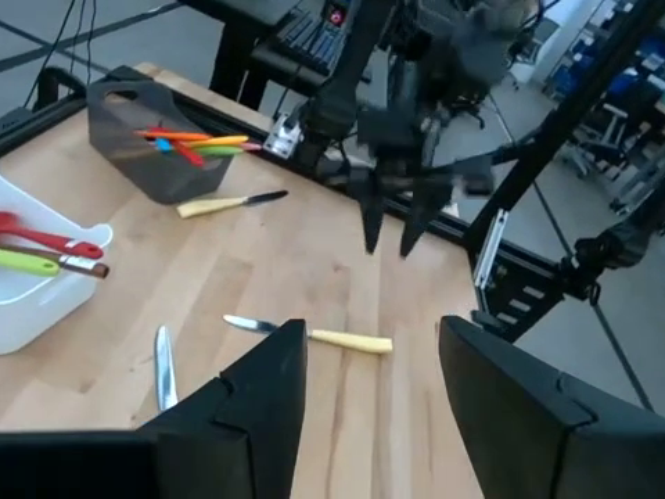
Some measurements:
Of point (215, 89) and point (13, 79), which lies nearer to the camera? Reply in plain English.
Comparing point (215, 89) and point (13, 79), the smaller distance from the camera belongs to point (215, 89).
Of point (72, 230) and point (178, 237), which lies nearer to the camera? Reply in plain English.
Comparing point (72, 230) and point (178, 237), the smaller distance from the camera belongs to point (72, 230).
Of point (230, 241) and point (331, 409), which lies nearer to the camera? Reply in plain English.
Comparing point (230, 241) and point (331, 409), the smaller distance from the camera belongs to point (331, 409).
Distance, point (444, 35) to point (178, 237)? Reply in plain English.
The direct distance between point (444, 35) and point (178, 237) works out to 0.394 m.
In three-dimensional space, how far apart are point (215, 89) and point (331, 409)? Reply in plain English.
The actual distance between point (215, 89) and point (331, 409) is close to 0.927 m.
